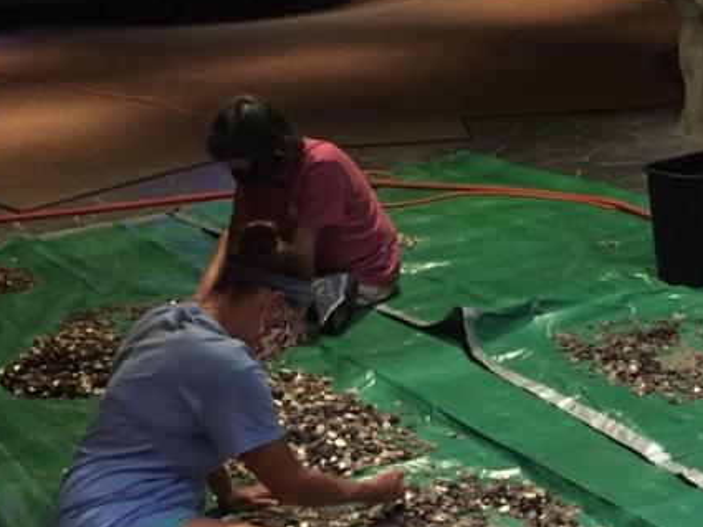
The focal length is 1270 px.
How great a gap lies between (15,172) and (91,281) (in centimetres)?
256

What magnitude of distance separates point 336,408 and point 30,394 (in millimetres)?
1029

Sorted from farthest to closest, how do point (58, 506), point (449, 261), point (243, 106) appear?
1. point (449, 261)
2. point (243, 106)
3. point (58, 506)

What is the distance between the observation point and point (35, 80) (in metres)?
10.9

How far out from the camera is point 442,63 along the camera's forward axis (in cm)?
1031

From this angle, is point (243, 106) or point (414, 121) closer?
point (243, 106)

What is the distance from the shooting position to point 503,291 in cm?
475

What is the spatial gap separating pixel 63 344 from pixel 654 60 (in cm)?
642

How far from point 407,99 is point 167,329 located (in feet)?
21.6

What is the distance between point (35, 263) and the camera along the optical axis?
5532 mm

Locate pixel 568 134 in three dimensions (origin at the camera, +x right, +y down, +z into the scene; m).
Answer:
(1.27, -0.76, 7.41)

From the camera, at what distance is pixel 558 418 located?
365cm

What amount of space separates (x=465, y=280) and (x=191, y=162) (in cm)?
294

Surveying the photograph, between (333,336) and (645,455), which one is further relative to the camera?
(333,336)

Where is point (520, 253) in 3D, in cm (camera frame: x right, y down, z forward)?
(69, -4, 515)

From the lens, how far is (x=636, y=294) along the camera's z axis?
452cm

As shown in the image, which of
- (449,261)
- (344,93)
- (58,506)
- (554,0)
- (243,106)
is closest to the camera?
(58,506)

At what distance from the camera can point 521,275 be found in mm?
4906

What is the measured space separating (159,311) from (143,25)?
12.1 meters

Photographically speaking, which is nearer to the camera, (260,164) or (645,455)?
(645,455)

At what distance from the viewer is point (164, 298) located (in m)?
5.00

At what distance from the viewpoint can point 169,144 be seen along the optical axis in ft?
26.2

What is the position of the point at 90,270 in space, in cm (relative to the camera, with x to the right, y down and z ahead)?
(-106, 3, 541)
